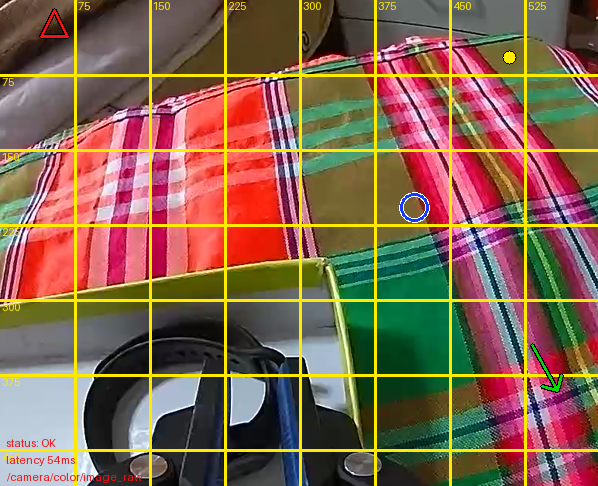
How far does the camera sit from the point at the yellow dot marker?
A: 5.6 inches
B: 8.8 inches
B
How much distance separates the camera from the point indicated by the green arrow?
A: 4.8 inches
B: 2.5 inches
A
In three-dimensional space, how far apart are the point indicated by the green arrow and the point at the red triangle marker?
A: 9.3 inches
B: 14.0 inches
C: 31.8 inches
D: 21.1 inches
D
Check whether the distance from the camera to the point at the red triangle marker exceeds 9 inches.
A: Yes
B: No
A
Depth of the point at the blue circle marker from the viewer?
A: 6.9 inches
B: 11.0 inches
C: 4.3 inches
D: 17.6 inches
A
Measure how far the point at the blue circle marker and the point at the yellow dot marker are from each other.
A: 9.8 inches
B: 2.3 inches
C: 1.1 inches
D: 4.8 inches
D
